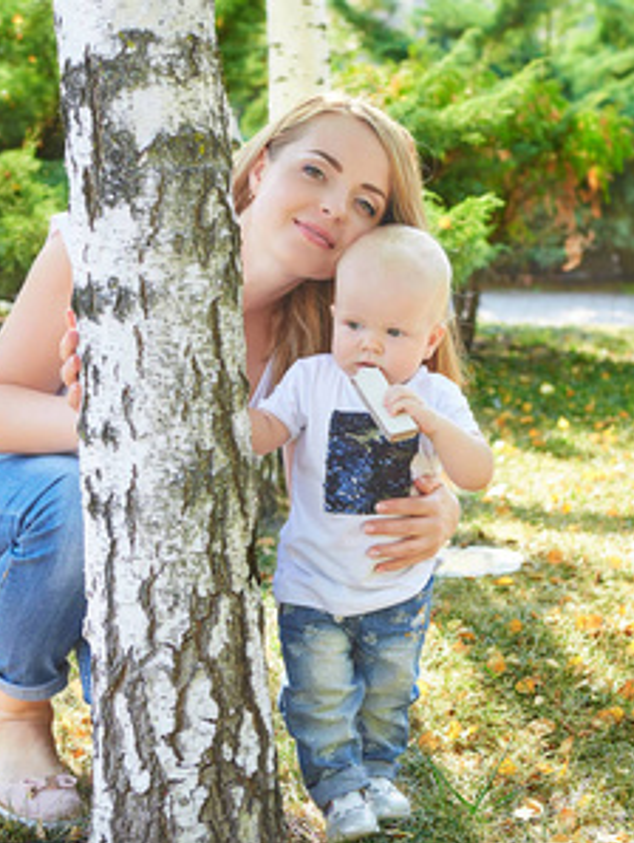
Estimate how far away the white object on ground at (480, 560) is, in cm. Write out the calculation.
Edges: (439, 562), (525, 561)
Actual size ≈ 29.7 cm
Size in pixels = √((525 - 439)² + (562 - 561)²) = 86 px
Focal length ≈ 1140 px
Depth = focal length · actual size / size in pixels = 1140 · 29.7 / 86 = 393.7 cm
